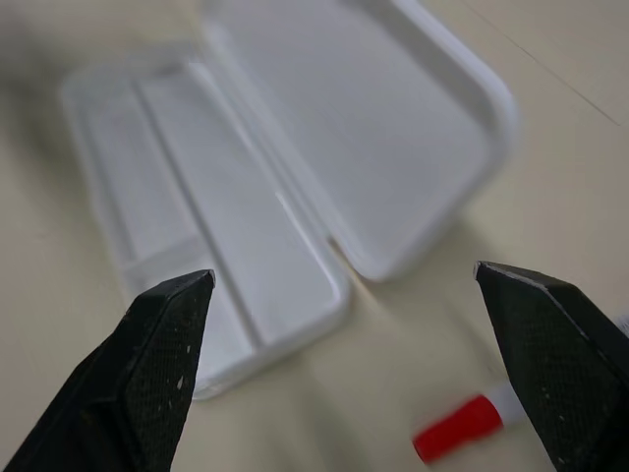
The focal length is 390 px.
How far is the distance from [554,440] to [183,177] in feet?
0.68

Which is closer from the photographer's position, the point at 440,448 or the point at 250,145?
the point at 440,448

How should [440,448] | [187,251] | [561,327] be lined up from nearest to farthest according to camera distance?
[561,327] < [440,448] < [187,251]

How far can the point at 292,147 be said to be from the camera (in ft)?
0.70

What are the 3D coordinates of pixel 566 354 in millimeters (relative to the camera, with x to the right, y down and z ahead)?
(45, 21, 68)

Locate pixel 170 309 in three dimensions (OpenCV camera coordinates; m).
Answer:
(-0.027, 0.014, 0.075)

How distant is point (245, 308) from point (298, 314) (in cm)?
2.6

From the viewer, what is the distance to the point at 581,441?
0.06m

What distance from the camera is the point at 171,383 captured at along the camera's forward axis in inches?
2.91

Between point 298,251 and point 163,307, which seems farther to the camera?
point 298,251

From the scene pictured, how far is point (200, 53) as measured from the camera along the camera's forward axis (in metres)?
0.27

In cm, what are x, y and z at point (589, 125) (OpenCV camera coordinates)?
(17.9, -7.1, 24.5)

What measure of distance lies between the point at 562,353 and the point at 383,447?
111 mm

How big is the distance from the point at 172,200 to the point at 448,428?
6.96 inches

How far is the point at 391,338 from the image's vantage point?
0.587ft

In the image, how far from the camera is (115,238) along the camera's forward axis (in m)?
0.21

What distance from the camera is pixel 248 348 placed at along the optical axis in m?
0.18

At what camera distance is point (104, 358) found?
0.06 metres

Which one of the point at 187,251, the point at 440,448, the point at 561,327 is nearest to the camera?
the point at 561,327

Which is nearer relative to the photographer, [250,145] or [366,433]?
[366,433]

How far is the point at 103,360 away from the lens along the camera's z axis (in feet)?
0.20

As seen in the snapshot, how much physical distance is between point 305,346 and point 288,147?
4.26 inches
